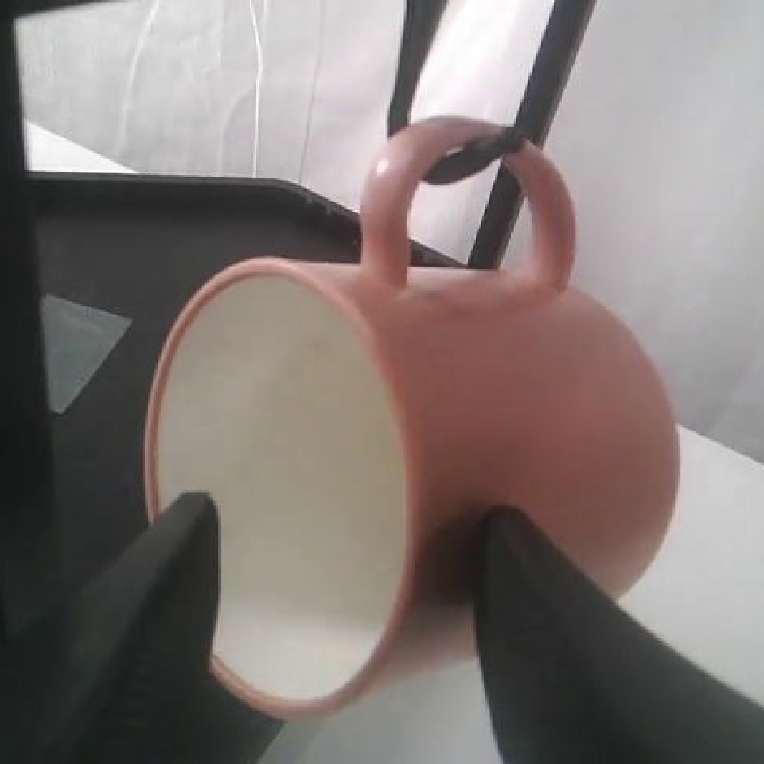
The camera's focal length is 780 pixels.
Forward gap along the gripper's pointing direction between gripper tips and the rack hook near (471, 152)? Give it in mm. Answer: About 40 mm along the axis.
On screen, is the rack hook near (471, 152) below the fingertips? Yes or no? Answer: No.
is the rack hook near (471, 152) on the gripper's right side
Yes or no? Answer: Yes
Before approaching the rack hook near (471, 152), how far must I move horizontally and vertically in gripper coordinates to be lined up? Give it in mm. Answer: Move the gripper 22 mm to the right and 56 mm up.
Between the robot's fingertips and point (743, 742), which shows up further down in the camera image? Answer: Point (743, 742) is further down in the camera image.
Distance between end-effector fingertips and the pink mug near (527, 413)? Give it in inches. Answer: I'd put it at 1.6 in.
